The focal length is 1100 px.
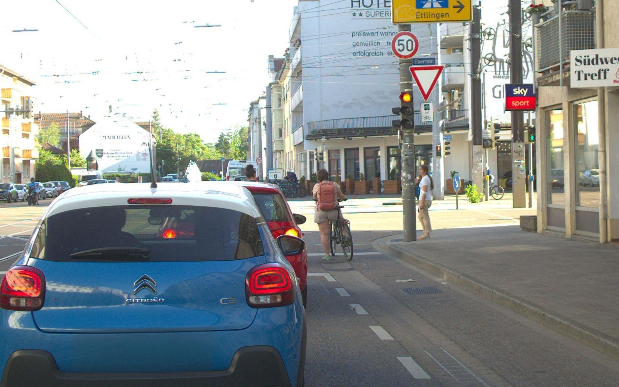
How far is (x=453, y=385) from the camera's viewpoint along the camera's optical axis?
8284mm

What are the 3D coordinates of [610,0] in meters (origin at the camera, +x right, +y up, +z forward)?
(5.17, 3.20, 18.83)

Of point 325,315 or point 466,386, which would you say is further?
point 325,315

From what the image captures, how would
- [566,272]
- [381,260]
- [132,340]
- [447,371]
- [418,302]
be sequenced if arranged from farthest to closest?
[381,260] → [566,272] → [418,302] → [447,371] → [132,340]

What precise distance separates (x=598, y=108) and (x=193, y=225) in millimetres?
16362

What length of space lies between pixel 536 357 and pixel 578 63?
433 inches

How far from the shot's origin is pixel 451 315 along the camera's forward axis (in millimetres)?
11915

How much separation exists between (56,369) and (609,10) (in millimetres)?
15280

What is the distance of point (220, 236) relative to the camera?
589 centimetres

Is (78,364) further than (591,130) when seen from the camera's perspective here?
No

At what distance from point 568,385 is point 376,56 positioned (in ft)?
220

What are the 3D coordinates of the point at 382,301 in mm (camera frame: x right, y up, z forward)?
(945, -1385, 13843)

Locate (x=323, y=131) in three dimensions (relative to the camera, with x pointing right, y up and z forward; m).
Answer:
(1.08, 3.82, 73.19)

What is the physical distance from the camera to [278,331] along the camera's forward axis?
5680mm

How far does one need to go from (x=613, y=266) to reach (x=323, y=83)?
59.4 metres

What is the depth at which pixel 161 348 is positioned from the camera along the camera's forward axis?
18.3ft

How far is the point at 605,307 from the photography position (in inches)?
444

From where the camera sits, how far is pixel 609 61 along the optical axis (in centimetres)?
1763

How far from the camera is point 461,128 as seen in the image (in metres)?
63.6

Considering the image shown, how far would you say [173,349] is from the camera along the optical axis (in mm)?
5538

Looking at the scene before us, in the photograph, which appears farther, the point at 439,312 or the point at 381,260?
the point at 381,260

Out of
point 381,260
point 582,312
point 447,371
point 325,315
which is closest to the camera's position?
point 447,371

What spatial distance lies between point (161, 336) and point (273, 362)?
578 mm
